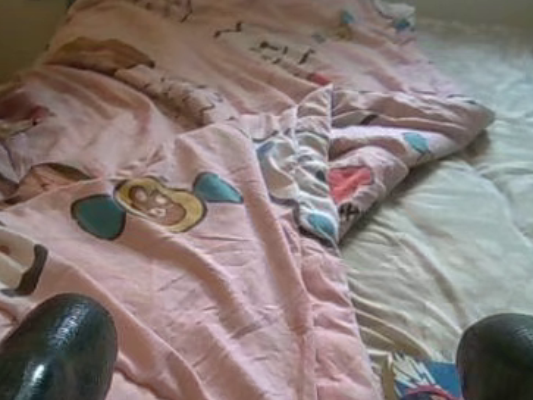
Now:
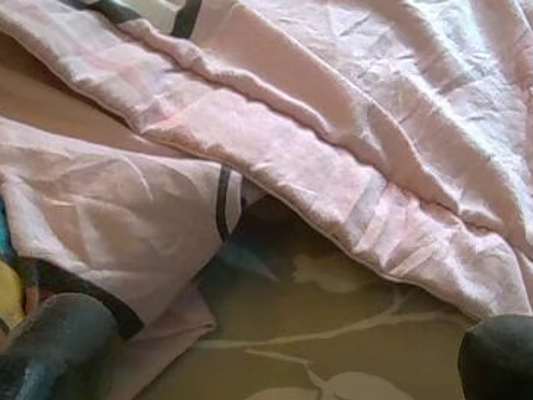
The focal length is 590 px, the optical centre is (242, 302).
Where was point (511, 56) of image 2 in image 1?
[292, 309]
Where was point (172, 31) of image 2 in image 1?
[17, 288]
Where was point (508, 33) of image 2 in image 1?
[291, 289]
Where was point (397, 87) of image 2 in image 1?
[197, 334]
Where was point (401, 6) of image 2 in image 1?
[208, 269]
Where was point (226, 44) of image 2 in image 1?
hidden
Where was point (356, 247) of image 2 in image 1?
out of view
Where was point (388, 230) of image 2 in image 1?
out of view
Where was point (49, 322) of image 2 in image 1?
on the gripper
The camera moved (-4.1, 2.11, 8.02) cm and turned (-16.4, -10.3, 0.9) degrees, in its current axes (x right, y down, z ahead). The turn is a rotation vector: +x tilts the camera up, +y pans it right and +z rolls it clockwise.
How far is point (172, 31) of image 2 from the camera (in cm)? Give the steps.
Same point in image 1: (17, 288)
Lens distortion: small
With the camera's turn undone = (17, 288) rotated by (16.4, 10.3, -0.9) degrees = (123, 121)
Shift in y = 121 − 31 = 90 px
Pixels from centre = 121 − 302 = -181 px
Depth = (focal length × move down − pixels from centre × move ahead) ÷ shift = (590 × 2.11 − (-181) × 8.02) ÷ 90 = (1244.9 − (-1451.62)) ÷ 90 = 2696.52 ÷ 90 = 30.0 cm
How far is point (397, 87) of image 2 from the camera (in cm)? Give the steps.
Same point in image 1: (197, 334)
Lens distortion: small
With the camera's turn undone = (197, 334) rotated by (16.4, 10.3, -0.9) degrees = (303, 162)
Shift in x = 303 − 397 = -94 px
Pixels from centre = 303 − 242 = 61 px
Depth = (focal length × move right − pixels from centre × move ahead) ÷ shift = (590 × (-4.1) − 61 × 8.02) ÷ (-94) = (-2419 − 489.22) ÷ (-94) = -2908.22 ÷ (-94) = 30.9 cm
